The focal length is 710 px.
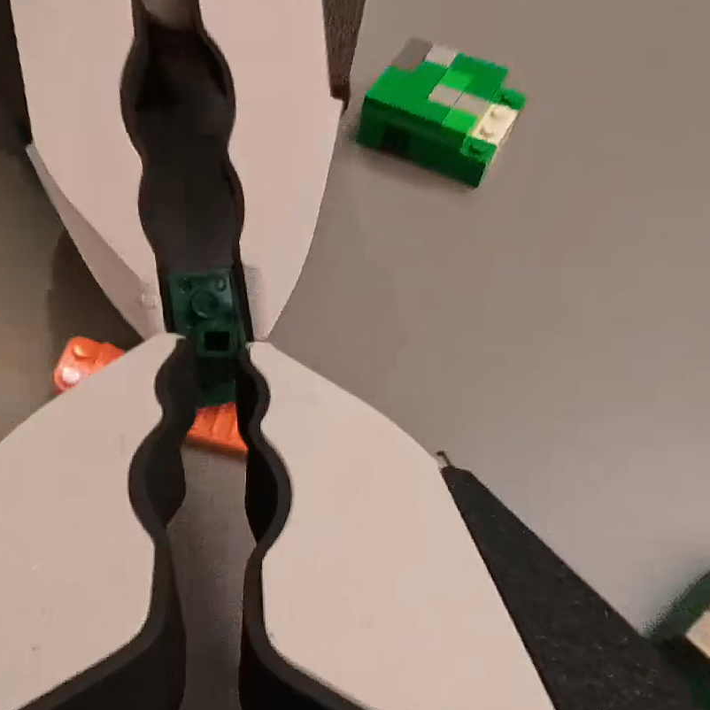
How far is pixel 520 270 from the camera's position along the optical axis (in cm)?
21.3

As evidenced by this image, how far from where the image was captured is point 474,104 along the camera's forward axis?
224 mm

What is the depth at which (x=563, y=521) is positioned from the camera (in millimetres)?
175

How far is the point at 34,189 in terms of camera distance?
0.692 feet

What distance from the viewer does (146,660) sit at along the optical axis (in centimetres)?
6.5
